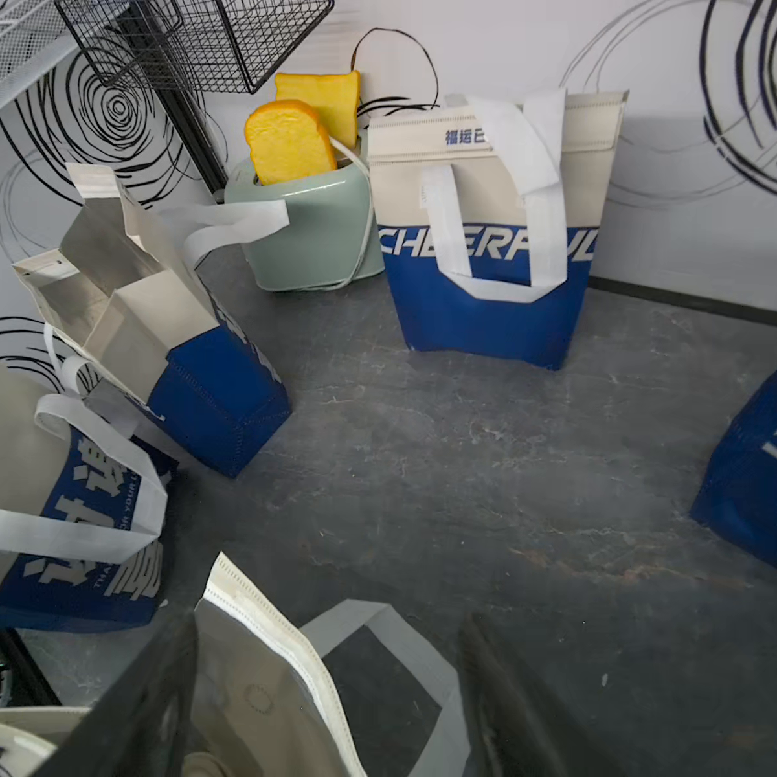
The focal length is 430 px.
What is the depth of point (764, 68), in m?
0.359
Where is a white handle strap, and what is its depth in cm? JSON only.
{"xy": [17, 532], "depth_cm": 33.5}
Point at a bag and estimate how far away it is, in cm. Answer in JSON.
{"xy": [479, 173], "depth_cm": 35.1}
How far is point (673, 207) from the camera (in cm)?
47.2
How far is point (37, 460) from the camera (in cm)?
35.2
